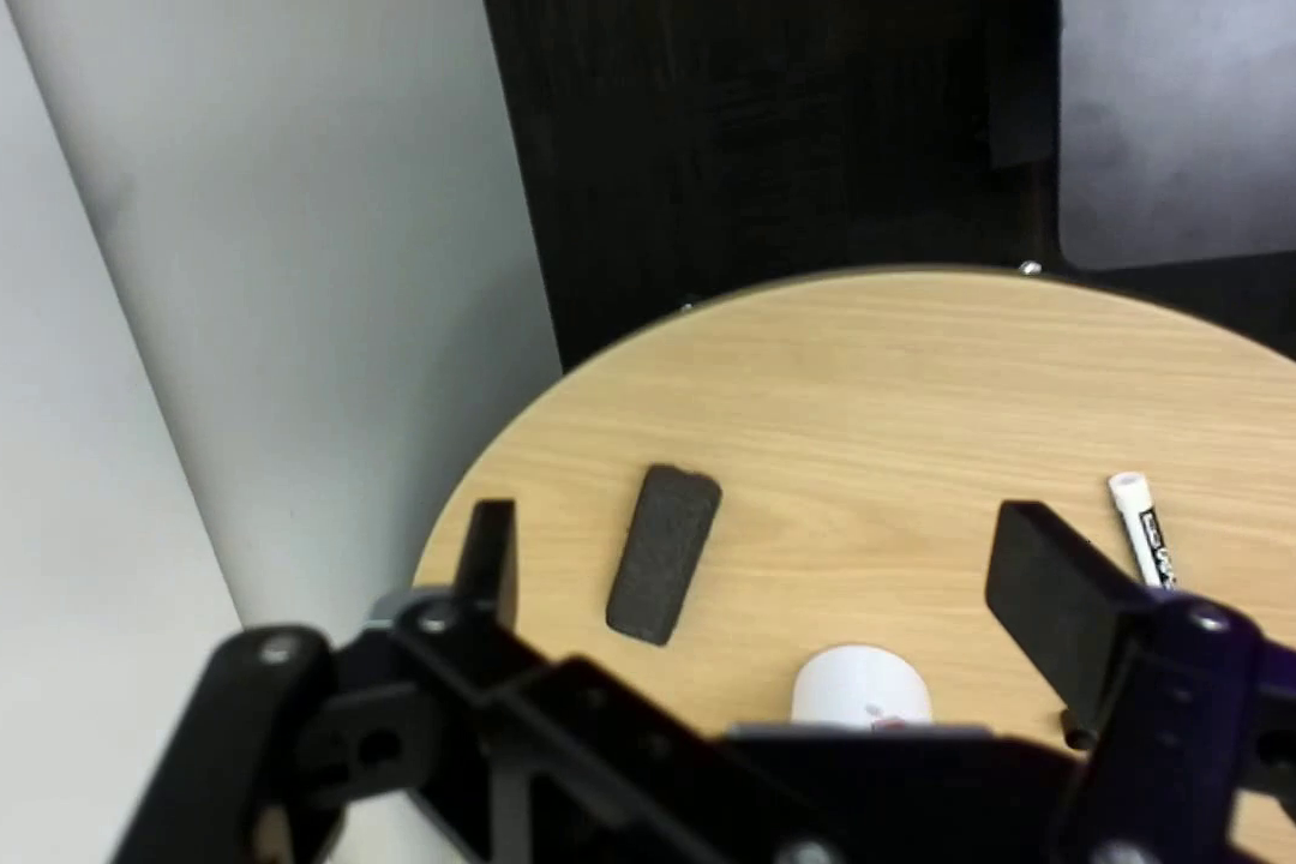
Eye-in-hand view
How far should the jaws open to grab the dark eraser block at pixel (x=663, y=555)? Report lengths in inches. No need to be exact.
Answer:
Maybe 2 inches.
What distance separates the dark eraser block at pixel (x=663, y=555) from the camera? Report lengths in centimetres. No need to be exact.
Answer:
58 centimetres from the camera.
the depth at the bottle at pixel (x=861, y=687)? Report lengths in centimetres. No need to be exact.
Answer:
Around 56 centimetres.
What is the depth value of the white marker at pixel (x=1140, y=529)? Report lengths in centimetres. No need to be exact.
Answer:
Its depth is about 51 centimetres.
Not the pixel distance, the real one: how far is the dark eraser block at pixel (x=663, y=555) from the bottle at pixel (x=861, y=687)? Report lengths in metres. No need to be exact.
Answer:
My estimate is 0.15 metres.
